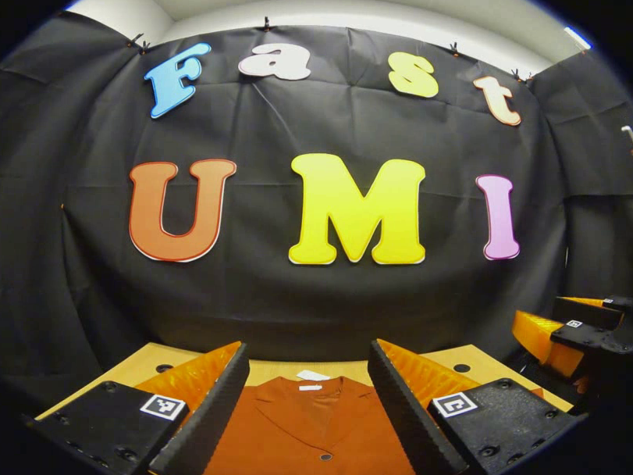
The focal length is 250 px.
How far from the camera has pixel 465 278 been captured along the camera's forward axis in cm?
59.7

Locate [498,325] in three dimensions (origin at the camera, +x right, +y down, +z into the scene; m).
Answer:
(0.592, 0.319, 0.605)

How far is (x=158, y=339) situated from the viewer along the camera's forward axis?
55.2 centimetres

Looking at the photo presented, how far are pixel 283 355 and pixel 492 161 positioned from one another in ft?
2.797

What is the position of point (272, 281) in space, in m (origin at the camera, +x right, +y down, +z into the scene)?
(-0.104, 0.118, 0.570)

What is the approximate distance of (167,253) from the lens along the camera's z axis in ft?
1.821

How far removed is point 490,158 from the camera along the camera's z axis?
0.577 meters

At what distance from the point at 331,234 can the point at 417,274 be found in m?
0.247

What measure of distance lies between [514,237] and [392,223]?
41.5 cm

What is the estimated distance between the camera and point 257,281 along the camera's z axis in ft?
1.868

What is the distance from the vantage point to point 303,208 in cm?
57.5

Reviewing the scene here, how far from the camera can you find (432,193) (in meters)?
0.582

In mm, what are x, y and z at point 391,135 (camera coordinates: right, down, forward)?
(194, -298, 575)

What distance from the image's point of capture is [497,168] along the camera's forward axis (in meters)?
0.577

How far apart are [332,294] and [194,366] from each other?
1.628 ft

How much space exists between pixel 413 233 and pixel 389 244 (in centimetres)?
7.1

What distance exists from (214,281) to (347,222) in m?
0.360

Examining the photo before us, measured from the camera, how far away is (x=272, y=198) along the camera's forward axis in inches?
22.78
